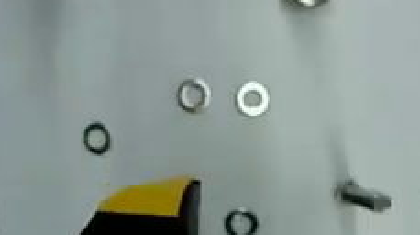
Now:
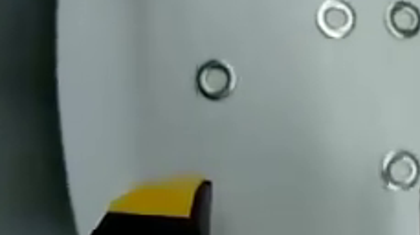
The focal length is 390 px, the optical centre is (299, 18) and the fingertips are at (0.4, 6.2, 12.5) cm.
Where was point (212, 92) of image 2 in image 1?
[96, 148]
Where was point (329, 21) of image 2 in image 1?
[188, 96]
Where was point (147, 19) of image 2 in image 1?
[52, 84]
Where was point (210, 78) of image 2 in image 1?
[94, 137]
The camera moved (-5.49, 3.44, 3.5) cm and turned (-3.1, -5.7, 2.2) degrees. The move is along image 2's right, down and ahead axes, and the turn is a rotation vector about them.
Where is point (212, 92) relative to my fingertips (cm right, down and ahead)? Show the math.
In image 1: (96, 148)
Lens distortion: too large to triangulate
Depth ≈ 17.7 cm
Right of the camera ≈ -4.1 cm
Down from the camera ≈ 3.5 cm
Offset = (right, down, depth) - fingertips = (-4.1, 3.5, 17.7) - (0.4, 6.2, 12.5) = (-4.5, -2.7, 5.2) cm
Would closing now pinch that exact spot? no
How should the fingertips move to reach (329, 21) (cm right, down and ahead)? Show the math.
In image 1: (188, 96)
Lens distortion: small
With the camera's turn undone = (188, 96) rotated by (3.1, 5.7, -2.2) degrees = (232, 76)
Disparity in x = 232 - 329 = -97 px
Pixels from centre = 232 - 299 = -67 px
Depth = (focal length · move right - pixels from centre · move ahead) / disparity = (390 · (-5.49) - (-67) · 3.5) / (-97) = (-2141.1 - (-234.5)) / (-97) = -1906.6 / (-97) = 19.7 cm
Right of the camera = (x - centre x) · depth / focal length = (329 - 299) · 19.7 / 390 = 1.5 cm
Down from the camera = (y - centre y) · depth / focal length = (21 - 18) · 19.7 / 390 = 0.2 cm
Offset = (right, down, depth) - fingertips = (1.5, 0.2, 19.7) - (0.4, 6.2, 12.5) = (1.1, -6.0, 7.2) cm
Would closing now pinch that exact spot? no
